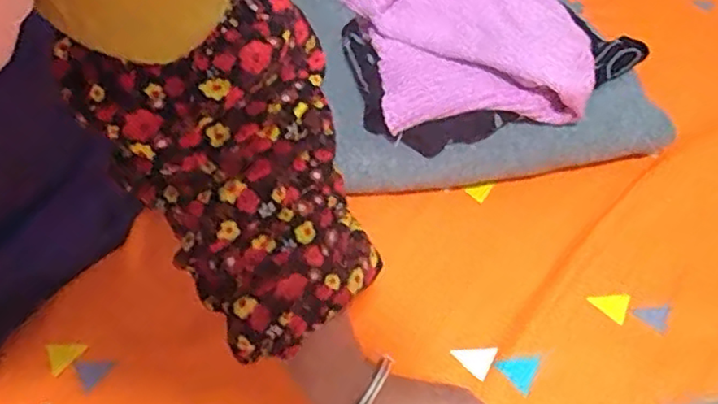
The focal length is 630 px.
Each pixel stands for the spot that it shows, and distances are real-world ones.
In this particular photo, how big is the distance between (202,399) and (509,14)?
14.52 inches

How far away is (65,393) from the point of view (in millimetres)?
430

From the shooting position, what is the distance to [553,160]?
1.680 ft

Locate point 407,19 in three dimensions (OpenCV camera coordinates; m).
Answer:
(0.041, -0.154, 0.518)

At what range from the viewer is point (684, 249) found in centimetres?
49.8

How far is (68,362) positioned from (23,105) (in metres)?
0.18

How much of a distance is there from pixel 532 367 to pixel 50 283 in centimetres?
35.6

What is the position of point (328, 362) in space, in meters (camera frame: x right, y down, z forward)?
(-0.016, 0.082, 0.337)

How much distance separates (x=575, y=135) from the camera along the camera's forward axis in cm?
51.8

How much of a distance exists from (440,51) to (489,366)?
243 millimetres

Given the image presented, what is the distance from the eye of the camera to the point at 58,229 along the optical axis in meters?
0.48

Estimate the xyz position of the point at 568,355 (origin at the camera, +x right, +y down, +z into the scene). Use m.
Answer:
(0.146, 0.106, 0.450)

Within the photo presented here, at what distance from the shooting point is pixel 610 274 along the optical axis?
1.603 ft

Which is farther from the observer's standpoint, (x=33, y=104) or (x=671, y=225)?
(x=671, y=225)

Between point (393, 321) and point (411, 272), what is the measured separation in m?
0.04

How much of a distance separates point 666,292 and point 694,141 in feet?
0.57

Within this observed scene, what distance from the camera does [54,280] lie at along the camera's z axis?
19.31 inches

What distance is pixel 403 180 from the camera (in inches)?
20.05

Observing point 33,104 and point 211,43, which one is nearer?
point 211,43

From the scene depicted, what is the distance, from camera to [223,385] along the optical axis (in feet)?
1.41

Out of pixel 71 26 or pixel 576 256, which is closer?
pixel 71 26

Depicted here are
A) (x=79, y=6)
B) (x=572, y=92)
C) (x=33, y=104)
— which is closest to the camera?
(x=79, y=6)

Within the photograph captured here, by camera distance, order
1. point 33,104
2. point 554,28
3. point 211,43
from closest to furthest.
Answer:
point 211,43, point 33,104, point 554,28
